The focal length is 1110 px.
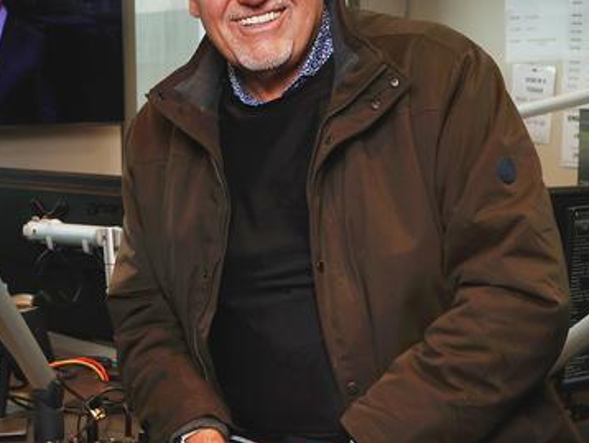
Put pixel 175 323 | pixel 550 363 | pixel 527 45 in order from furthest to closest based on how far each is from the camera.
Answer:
pixel 527 45
pixel 175 323
pixel 550 363

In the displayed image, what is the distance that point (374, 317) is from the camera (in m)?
1.52

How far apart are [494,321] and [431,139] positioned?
0.27 m

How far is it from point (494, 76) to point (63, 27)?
2772mm

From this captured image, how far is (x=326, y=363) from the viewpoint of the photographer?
1.57m

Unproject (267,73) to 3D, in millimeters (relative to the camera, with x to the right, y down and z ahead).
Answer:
(-42, -230, 1710)

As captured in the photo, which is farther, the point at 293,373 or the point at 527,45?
the point at 527,45

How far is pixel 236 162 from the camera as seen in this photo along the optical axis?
5.52ft

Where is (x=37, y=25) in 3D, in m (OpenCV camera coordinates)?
(-0.93, -0.71, 3.97)

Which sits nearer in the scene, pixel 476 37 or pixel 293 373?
pixel 293 373

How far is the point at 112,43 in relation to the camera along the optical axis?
13.7 ft

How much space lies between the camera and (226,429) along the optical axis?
161 cm

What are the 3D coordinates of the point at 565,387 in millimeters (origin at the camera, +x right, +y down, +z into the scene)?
(484, 297, 1999)

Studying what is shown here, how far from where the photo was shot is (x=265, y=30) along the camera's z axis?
1650 mm

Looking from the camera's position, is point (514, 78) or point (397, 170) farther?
point (514, 78)

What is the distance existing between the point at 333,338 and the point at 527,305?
266mm

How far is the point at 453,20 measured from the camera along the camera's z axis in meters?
5.21

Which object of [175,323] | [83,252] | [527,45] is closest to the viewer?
[175,323]

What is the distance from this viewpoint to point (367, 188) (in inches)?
60.4

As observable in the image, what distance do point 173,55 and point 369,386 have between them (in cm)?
331

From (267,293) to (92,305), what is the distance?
0.77m

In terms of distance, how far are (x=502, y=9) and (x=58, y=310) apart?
322 centimetres

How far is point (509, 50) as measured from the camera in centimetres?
497
